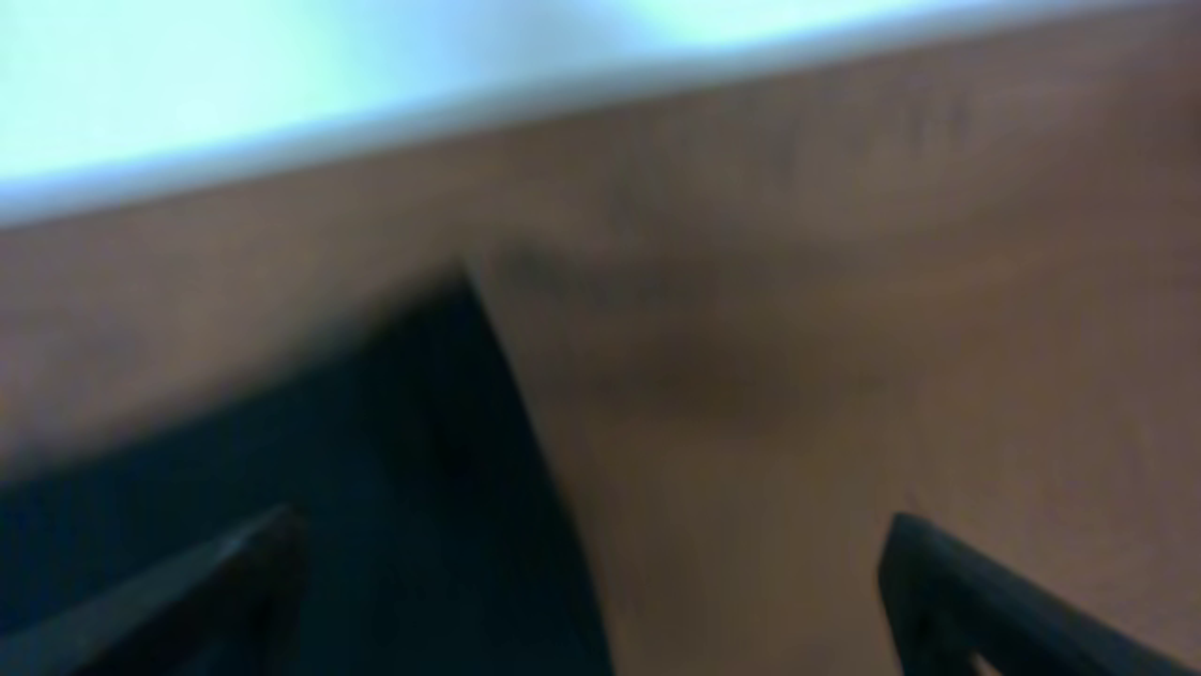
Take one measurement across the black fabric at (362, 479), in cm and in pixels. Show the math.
Actual size ≈ 15.8 cm
Opposite edges: (39, 482), (549, 478)
Apparent size = sqrt((549 - 39)^2 + (482 - 478)^2) = 510 px
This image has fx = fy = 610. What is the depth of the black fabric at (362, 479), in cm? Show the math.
Depth = focal length * actual size / apparent size = 610 * 15.8 / 510 = 18.9 cm
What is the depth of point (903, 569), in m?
0.090
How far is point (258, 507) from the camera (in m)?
0.189
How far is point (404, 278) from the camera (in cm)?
22.1
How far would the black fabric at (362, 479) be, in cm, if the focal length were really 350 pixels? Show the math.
Depth = focal length * actual size / apparent size = 350 * 15.8 / 510 = 10.8 cm
